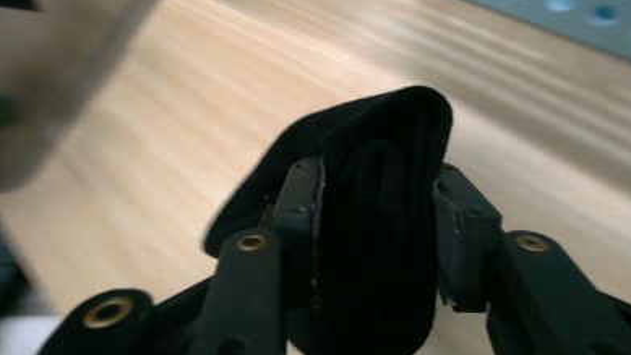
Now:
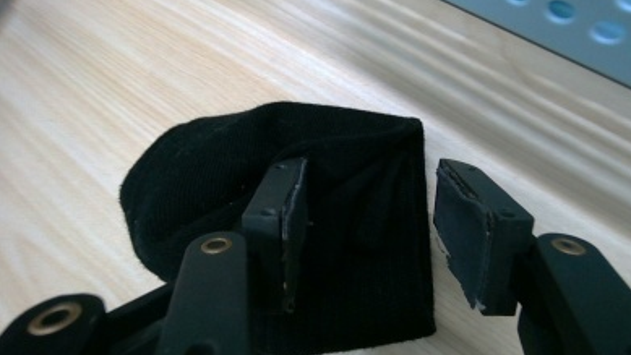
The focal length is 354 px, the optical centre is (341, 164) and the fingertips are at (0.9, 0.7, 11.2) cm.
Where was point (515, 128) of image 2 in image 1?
[600, 143]
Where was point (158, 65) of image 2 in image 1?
[253, 93]
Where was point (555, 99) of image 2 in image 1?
out of view
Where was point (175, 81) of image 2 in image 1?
[270, 107]
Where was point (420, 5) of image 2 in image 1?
[499, 27]
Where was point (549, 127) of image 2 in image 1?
out of view
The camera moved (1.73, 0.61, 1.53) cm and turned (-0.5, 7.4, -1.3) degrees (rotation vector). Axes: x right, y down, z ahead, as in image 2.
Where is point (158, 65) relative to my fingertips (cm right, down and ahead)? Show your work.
Same point in image 1: (253, 93)
Lens distortion: small
Corrected for the turn = (253, 93) rotated by (0.5, -7.4, 1.3) degrees = (204, 84)
Disparity in x = 204 - 158 = 46 px
Pixels from centre = 204 - 341 = -137 px
Depth = (focal length × move right - pixels from centre × move ahead) / disparity = (354 × 1.73 - (-137) × 1.53) / 46 = (612.42 - (-209.61)) / 46 = 822.03 / 46 = 17.9 cm
Right of the camera ≈ -9.4 cm
Down from the camera ≈ -5.1 cm
From the fingertips = (right, down, depth) - fingertips = (-9.4, -5.1, 17.9) - (0.9, 0.7, 11.2) = (-10.3, -5.8, 6.7) cm
If I closed now, would that point be between the fingertips? no
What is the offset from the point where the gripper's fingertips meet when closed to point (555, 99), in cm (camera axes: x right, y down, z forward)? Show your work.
Same point in image 1: out of view, so can't triangulate
Depth by eye ≈ 12.8 cm
Right of the camera = (x - centre x) × depth / focal length = (555 - 341) × 12.8 / 354 = 7.7 cm
Down from the camera = (y - centre y) × depth / focal length = (99 - 164) × 12.8 / 354 = -2.4 cm
From the fingertips = (right, down, depth) - fingertips = (7.7, -2.4, 12.8) - (0.9, 0.7, 11.2) = (6.8, -3.1, 1.6) cm
If I closed now, would that point be between the fingertips? no
